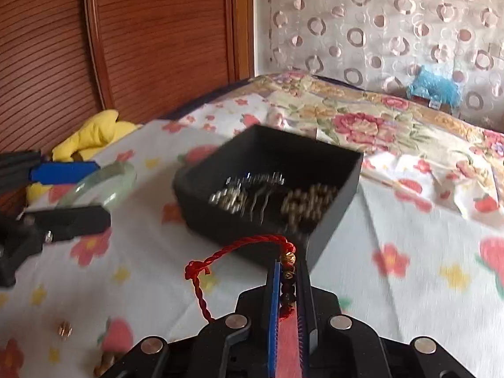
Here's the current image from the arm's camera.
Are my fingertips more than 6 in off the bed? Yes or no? No
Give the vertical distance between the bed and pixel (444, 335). 0.0 in
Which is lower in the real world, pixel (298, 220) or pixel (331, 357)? Pixel (298, 220)
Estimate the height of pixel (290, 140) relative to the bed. 1.9 in
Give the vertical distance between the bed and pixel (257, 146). 1.3 in
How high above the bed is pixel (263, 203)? 0.6 in
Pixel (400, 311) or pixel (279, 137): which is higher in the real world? Pixel (279, 137)
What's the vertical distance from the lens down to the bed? 7.4 in
